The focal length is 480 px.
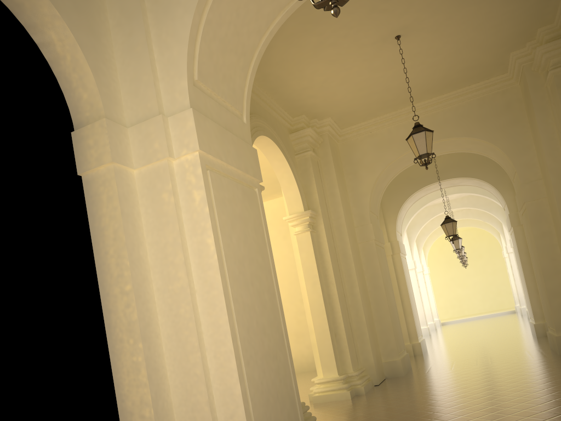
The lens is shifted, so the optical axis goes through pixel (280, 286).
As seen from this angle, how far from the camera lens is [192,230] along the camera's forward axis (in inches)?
183

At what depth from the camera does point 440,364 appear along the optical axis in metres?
13.0

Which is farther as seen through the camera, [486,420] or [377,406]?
[377,406]

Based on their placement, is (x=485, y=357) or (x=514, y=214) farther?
(x=514, y=214)

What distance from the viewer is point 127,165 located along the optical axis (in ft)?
15.4

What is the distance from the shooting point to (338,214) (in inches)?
467

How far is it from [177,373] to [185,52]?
3121mm

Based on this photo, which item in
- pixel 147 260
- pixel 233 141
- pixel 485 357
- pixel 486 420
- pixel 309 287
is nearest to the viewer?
pixel 147 260

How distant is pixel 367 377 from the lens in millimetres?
11208

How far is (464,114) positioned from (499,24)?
2760mm

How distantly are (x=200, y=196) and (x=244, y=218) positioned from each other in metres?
0.77

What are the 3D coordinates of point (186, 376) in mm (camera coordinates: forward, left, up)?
(4552, 891, -846)

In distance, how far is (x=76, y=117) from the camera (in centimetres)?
469

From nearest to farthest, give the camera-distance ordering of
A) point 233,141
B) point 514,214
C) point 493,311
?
point 233,141
point 514,214
point 493,311

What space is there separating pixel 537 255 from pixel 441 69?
15.5 ft

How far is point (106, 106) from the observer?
4.62 meters

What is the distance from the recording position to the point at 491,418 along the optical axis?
21.7 ft

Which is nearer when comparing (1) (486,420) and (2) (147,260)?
(2) (147,260)

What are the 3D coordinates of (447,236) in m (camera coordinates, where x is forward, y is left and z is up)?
(14.52, -5.05, 1.53)

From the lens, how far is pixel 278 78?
9.48 meters

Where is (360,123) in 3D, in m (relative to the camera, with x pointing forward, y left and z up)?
(12.46, -2.08, 4.24)

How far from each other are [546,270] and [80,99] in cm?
1033

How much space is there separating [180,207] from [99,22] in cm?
205
